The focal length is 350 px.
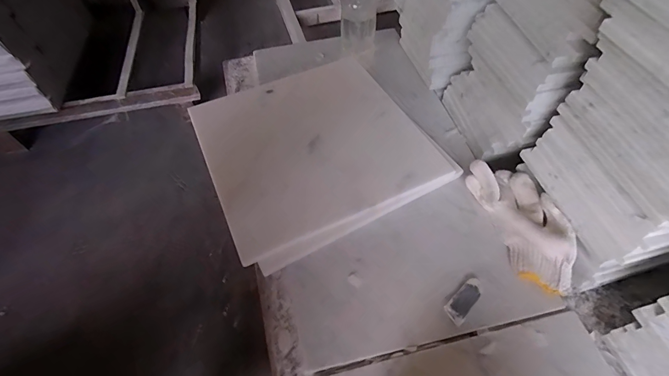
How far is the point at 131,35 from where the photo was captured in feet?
6.871

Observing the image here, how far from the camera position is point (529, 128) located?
0.436 metres

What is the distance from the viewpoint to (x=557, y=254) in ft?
1.253

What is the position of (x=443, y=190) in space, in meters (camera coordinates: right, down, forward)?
(0.153, 0.004, 0.489)

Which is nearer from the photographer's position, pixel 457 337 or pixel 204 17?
pixel 457 337

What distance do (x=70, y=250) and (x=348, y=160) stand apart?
1.451 meters

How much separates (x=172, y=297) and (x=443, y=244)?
1092 mm

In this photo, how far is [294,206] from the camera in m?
0.451

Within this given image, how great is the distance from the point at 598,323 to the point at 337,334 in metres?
0.298

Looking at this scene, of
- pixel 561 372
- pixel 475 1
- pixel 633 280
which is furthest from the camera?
pixel 475 1

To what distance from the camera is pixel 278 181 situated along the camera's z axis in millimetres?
463

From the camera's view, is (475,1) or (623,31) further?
(475,1)

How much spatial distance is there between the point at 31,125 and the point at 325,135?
1915mm

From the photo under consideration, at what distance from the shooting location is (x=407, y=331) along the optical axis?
385 millimetres

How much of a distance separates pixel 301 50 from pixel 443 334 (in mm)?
585

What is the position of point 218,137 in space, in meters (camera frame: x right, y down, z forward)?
(-0.172, -0.074, 0.515)

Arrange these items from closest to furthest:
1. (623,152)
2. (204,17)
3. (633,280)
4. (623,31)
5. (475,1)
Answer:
(623,31)
(623,152)
(633,280)
(475,1)
(204,17)

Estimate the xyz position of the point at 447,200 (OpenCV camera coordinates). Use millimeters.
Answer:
(156, 17, 479)

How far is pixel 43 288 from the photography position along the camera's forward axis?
143.2cm

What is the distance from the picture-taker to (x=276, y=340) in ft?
1.300

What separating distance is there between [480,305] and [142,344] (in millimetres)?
1193

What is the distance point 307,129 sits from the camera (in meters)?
0.514

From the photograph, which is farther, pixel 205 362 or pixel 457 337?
pixel 205 362
